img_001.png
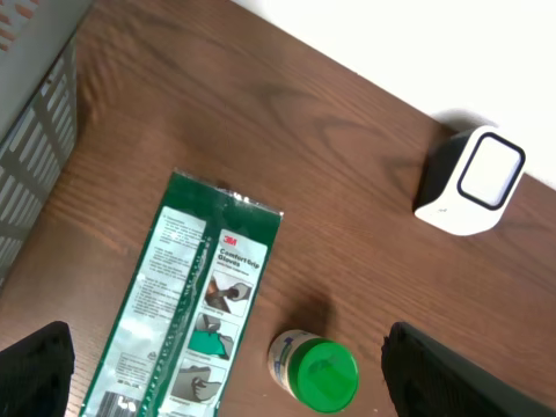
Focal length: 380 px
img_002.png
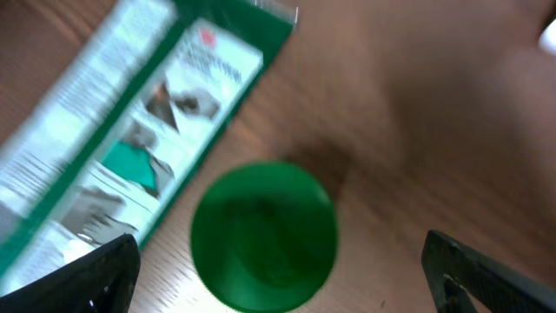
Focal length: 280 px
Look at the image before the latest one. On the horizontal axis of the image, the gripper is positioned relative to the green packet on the right.
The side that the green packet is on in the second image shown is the left.
